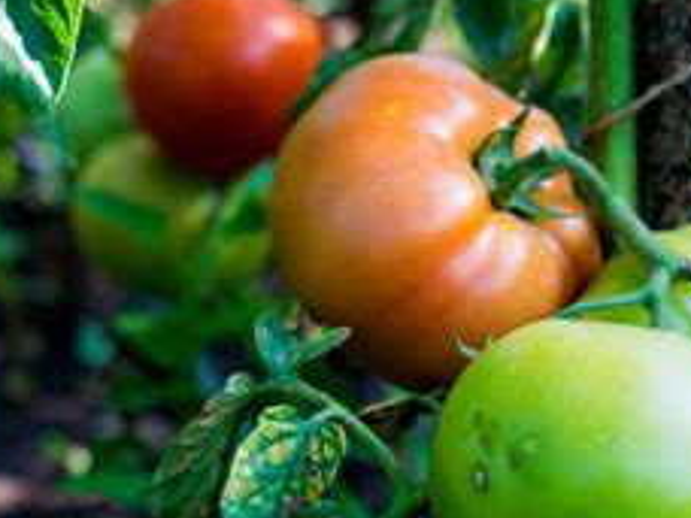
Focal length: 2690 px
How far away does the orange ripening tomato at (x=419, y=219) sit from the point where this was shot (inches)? 25.4 in
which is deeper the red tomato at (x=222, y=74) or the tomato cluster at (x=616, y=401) The red tomato
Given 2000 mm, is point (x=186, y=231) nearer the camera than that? Yes
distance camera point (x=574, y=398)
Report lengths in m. 0.569 m
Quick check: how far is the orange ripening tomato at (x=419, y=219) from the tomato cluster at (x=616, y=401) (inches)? 3.8 in
